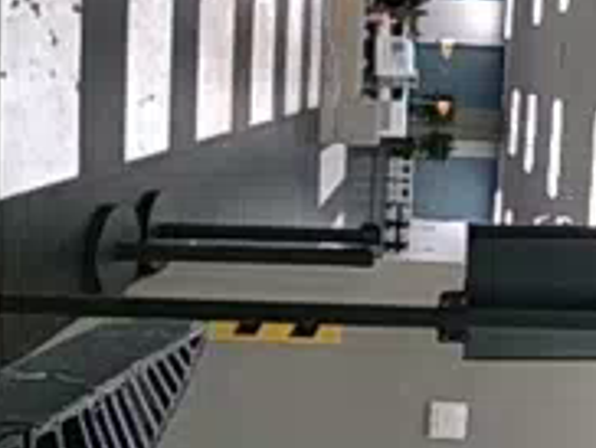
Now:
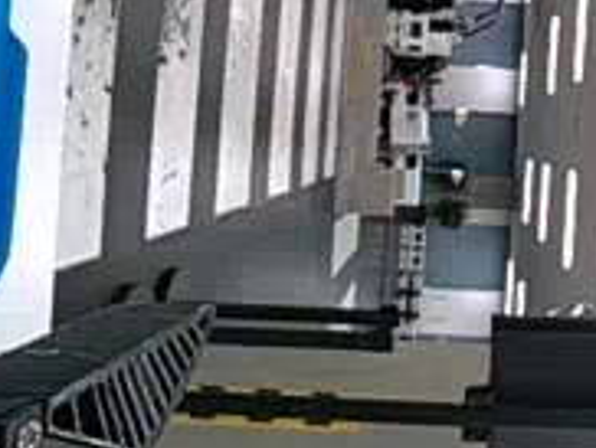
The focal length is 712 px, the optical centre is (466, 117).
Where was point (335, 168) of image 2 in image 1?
[319, 98]
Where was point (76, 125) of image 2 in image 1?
[46, 44]
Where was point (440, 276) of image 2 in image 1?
[428, 207]
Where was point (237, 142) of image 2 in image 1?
[215, 69]
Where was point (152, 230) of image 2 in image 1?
[131, 152]
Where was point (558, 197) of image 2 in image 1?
[544, 127]
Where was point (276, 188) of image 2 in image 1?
[259, 116]
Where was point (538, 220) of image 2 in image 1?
[525, 150]
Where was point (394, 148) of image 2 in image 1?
[380, 80]
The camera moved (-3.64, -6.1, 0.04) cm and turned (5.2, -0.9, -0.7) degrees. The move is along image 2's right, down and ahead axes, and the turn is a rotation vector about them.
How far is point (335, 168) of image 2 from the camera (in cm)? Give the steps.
In image 1: (319, 98)
Lens distortion: small
Without the rotation = (319, 98) rotated by (-5.2, 0.9, 0.7) degrees = (330, 161)
Parallax in y = 161 − 168 = -7 px, too small to triangulate
Estimated depth ≈ 601.4 cm
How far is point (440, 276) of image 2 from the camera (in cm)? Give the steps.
In image 1: (428, 207)
Lens distortion: small
Without the rotation = (428, 207) rotated by (-5.2, 0.9, 0.7) degrees = (437, 273)
Parallax in x = 437 − 440 = -3 px, too small to triangulate
Estimated depth ≈ 1016.7 cm
